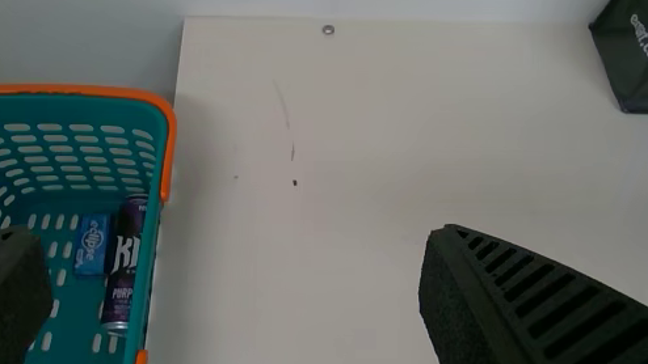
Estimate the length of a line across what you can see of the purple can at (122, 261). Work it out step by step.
Actual span ≈ 15.6 cm
Opposite edges: (111, 334), (132, 197)
Apparent span = √((132 - 111)² + (334 - 197)²) = 139 px
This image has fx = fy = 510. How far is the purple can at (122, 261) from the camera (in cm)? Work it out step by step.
Distance = focal length × actual span / apparent span = 510 × 15.6 / 139 = 57.2 cm
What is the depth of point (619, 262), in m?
0.46
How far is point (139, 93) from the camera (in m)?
0.49
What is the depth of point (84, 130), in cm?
54.0
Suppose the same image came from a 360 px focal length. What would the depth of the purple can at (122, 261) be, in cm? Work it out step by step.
Distance = focal length × actual span / apparent span = 360 × 15.6 / 139 = 40.4 cm
